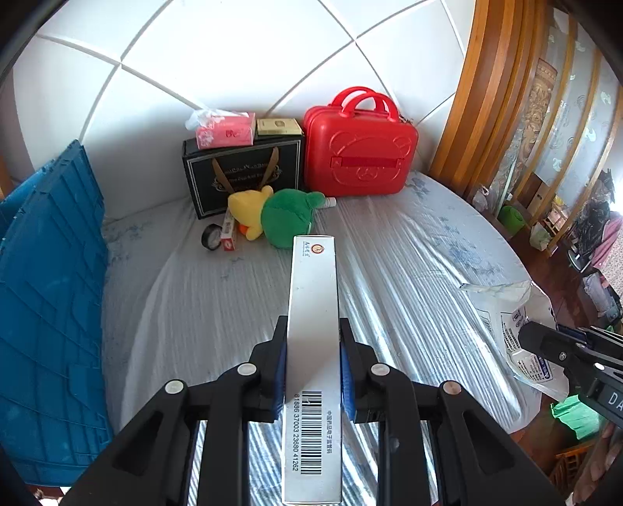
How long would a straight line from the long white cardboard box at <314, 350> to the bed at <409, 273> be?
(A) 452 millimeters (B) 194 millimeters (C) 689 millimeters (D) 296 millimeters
A
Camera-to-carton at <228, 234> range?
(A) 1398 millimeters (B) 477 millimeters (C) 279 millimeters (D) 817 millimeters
B
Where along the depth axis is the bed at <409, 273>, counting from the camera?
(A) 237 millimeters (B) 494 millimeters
B
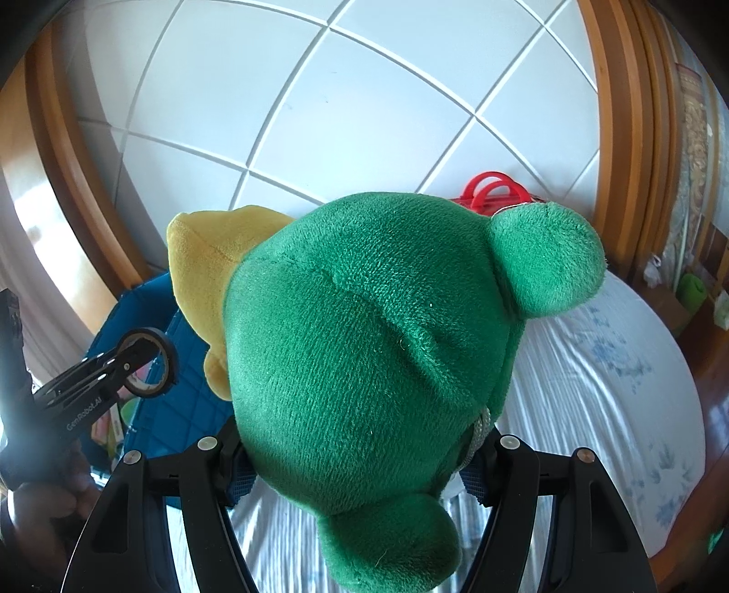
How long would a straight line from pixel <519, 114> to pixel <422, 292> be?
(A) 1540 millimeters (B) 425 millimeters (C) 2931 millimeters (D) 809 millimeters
D
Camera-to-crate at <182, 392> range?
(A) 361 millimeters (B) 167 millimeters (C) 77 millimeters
A
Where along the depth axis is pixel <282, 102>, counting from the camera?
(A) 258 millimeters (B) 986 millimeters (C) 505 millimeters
C
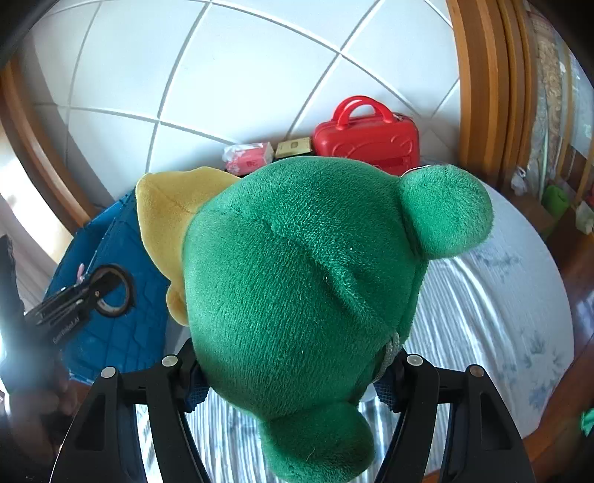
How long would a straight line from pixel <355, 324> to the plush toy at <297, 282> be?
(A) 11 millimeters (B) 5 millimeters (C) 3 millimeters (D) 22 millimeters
D
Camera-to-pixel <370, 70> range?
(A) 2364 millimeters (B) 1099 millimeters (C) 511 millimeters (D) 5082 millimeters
C
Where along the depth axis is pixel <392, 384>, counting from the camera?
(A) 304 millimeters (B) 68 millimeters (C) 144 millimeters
B
